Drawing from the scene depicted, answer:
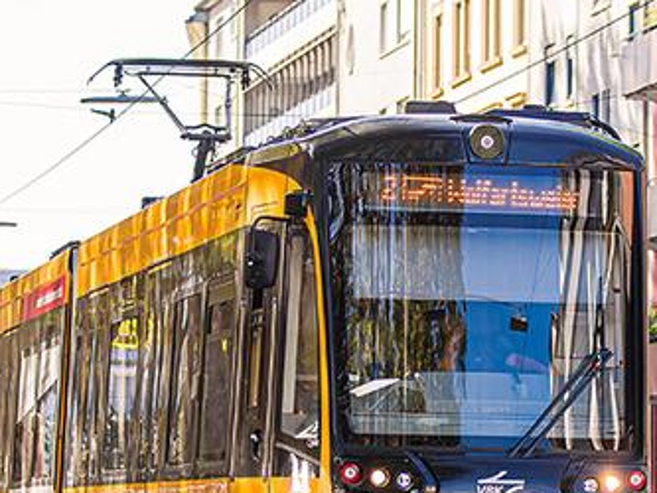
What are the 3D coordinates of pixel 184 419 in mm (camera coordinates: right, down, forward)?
(-1000, 1199, 20412)

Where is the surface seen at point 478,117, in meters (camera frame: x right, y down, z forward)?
(0.95, -0.82, 18.70)

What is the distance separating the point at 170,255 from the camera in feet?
70.8

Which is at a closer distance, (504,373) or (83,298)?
(504,373)

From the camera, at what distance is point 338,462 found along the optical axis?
57.8ft

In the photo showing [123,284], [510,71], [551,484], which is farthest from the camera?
[510,71]

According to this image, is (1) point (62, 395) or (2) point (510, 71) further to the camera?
(2) point (510, 71)

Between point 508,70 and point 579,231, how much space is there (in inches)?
1829

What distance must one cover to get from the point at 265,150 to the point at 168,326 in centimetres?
245

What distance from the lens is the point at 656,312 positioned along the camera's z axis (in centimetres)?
5477

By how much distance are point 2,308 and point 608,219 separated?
12.8 m

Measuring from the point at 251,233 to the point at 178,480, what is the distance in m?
2.55

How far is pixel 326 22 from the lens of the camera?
8001 cm

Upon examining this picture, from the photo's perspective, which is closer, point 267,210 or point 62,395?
point 267,210

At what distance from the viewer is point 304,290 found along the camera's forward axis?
716 inches

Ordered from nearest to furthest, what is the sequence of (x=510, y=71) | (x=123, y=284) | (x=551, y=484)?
1. (x=551, y=484)
2. (x=123, y=284)
3. (x=510, y=71)

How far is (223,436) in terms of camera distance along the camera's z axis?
1922 centimetres

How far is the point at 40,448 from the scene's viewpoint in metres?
26.6

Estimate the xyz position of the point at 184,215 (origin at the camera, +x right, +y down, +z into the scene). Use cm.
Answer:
(-104, -22, 2130)

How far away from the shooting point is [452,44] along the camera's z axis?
226 feet

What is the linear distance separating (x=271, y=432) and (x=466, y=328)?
1.41 meters

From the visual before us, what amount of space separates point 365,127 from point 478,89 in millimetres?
48369

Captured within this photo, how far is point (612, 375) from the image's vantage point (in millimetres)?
18191
